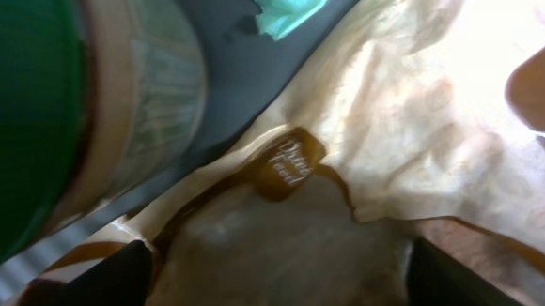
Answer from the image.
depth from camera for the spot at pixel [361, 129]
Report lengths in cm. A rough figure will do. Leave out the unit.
10
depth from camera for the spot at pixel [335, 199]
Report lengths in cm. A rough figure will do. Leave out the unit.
10
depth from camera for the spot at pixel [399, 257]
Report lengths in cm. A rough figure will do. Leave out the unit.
10
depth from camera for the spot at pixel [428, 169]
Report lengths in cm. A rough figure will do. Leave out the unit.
10
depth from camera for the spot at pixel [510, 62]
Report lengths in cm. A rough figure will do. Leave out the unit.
9
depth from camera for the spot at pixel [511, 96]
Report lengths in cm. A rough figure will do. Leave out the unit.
9
